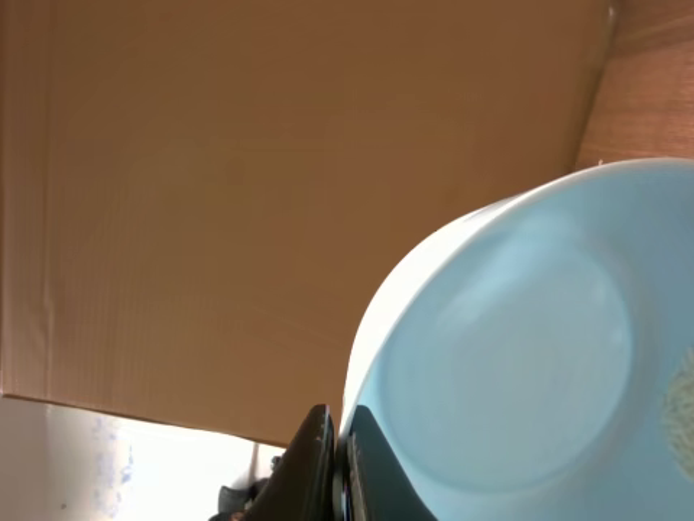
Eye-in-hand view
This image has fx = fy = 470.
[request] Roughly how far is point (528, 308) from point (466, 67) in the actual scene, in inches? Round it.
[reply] roughly 16 in
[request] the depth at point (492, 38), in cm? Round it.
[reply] About 47 cm.
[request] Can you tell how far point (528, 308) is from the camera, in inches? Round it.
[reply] Looks like 5 in.
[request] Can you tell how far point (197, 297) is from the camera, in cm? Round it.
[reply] Looks like 53 cm.
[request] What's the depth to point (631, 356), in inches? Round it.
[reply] It's roughly 5 in from the lens.
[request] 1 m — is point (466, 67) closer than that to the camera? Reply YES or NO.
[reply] YES
